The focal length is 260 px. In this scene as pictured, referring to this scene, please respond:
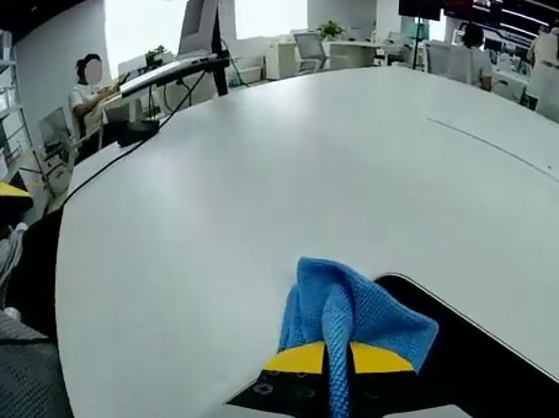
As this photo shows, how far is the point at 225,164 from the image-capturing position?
304 mm

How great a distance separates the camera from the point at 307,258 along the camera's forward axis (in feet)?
0.467

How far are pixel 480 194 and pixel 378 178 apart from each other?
11.3 cm

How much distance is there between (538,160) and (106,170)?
73.0 cm

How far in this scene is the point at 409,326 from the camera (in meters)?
0.102

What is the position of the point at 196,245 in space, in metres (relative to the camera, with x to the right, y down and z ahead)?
(-0.068, 0.028, 0.202)

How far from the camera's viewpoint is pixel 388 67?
89.5cm

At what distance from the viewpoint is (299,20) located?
4375 mm

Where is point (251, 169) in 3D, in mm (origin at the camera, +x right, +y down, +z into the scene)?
(-31, -44, 284)

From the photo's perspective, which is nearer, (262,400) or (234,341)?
(262,400)

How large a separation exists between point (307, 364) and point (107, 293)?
0.591ft

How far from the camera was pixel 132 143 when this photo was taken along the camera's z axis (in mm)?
448

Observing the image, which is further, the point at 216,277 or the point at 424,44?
the point at 424,44

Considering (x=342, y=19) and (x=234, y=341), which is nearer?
(x=234, y=341)

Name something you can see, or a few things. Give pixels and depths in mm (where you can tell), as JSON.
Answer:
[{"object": "blue cloth", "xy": [340, 322], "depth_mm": 107}, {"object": "big white table", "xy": [285, 188], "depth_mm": 247}, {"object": "mirror", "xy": [506, 392]}]

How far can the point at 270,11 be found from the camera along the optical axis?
13.241 feet

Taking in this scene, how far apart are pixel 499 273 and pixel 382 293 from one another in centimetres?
11.2

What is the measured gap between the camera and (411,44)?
3.006 metres
